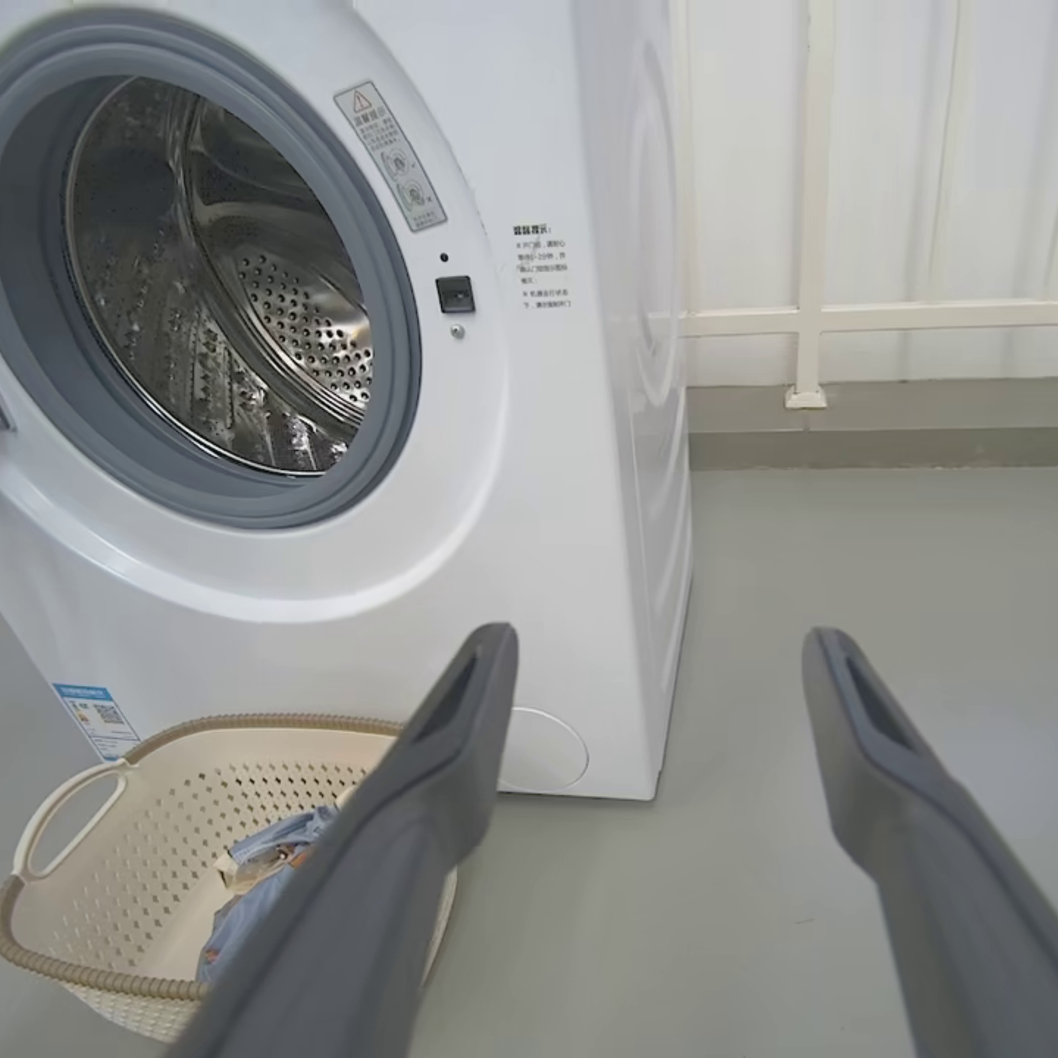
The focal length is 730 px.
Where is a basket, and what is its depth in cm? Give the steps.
Position in the image: (99, 916)
Endpoints: (61, 984), (260, 714)
Apparent span = √((260 − 61)² + (984 − 714)²) = 335 px
True span ≈ 22.2 cm
Depth = focal length × true span / apparent span = 730 × 22.2 / 335 = 48.4 cm
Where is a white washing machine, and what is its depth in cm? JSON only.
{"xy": [262, 244], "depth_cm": 66.5}
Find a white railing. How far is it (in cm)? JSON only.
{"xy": [791, 321], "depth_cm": 113.5}
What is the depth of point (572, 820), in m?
0.632
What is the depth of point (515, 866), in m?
0.597
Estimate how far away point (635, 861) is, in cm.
58.9
